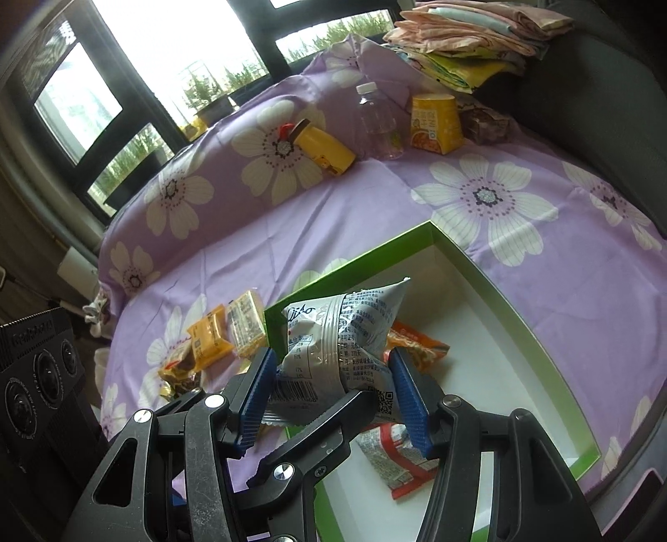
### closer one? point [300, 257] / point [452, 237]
Point [452, 237]

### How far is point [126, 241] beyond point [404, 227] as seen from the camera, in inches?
~8.5 inches

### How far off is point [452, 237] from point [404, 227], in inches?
~2.8 inches

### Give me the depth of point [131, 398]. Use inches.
~14.9 inches

